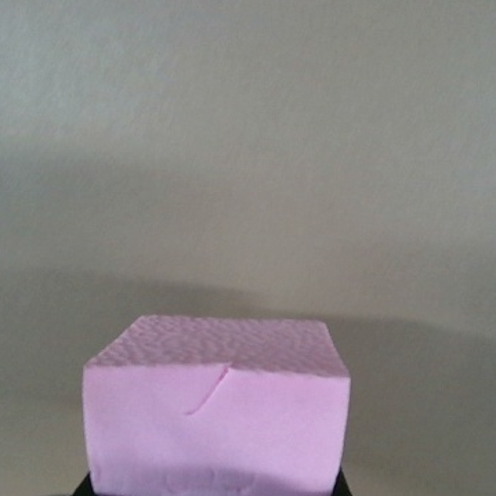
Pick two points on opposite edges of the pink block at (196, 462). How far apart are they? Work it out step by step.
Real span ≈ 5.9 cm
Endpoints: (90, 462), (339, 462)
Apparent span = 339 − 90 = 249 px
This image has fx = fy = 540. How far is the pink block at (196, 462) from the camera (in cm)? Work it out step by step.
Depth = focal length × real span / apparent span = 540 × 5.9 / 249 = 12.8 cm
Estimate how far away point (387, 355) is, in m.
0.238
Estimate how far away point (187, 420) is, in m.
0.122
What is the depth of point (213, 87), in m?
0.223
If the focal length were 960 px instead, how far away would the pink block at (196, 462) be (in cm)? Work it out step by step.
Depth = focal length × real span / apparent span = 960 × 5.9 / 249 = 22.7 cm
